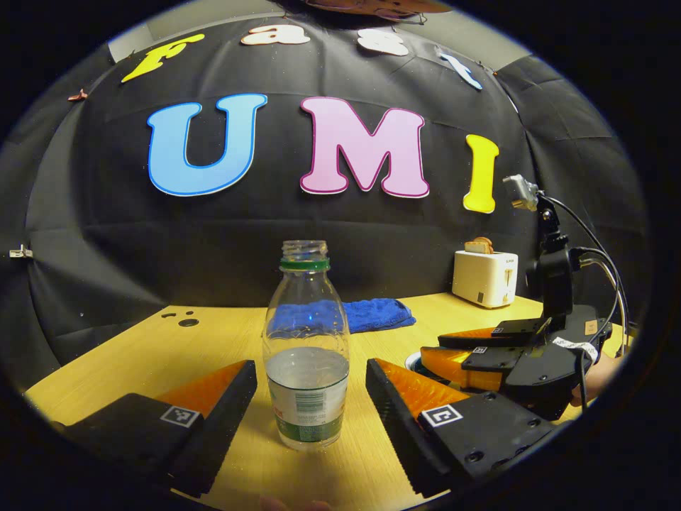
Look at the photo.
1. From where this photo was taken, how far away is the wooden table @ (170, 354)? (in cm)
29.3cm
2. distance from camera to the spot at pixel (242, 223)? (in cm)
50.0cm
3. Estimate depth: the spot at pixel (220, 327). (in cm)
44.0cm
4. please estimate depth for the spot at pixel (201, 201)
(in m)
0.457m
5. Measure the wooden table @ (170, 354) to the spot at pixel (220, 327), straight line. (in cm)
15.3cm
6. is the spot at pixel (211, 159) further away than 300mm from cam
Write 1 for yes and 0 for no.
1
